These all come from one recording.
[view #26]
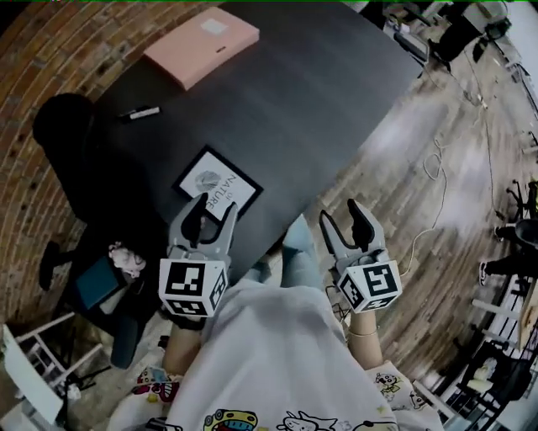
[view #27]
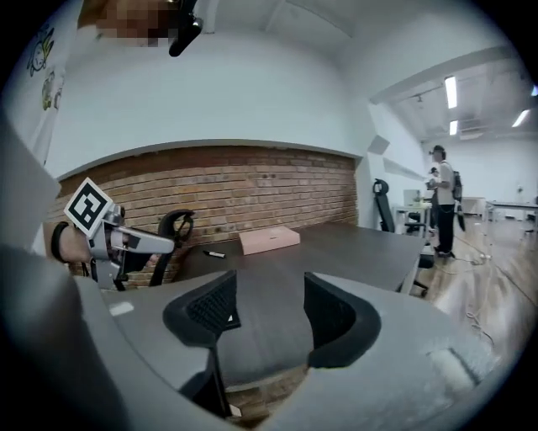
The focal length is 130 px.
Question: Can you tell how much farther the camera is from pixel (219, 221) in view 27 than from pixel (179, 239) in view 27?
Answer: ~31.0cm

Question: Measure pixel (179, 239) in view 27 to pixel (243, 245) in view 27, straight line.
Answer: ~30.8cm

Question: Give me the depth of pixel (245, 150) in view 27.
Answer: ~86.4cm

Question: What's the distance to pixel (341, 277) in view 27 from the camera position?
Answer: ~35.4cm

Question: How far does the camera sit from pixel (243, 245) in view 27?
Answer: ~60.4cm

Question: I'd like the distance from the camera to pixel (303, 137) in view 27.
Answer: ~87.6cm

